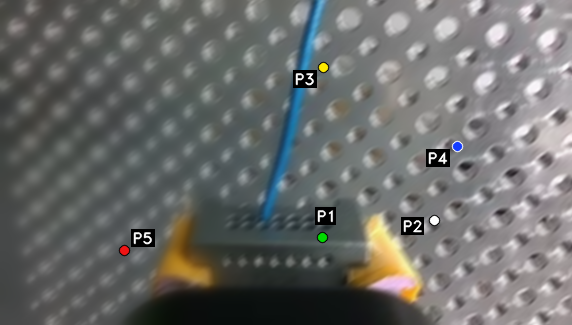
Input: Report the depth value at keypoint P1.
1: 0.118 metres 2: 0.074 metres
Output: 1
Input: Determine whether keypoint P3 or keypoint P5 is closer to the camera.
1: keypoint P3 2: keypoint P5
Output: 1
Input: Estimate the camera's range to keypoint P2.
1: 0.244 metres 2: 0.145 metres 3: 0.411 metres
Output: 1
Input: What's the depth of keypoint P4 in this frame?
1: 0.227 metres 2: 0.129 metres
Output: 1
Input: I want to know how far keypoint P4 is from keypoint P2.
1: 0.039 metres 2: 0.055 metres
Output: 1
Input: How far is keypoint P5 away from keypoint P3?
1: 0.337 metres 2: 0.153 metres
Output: 2
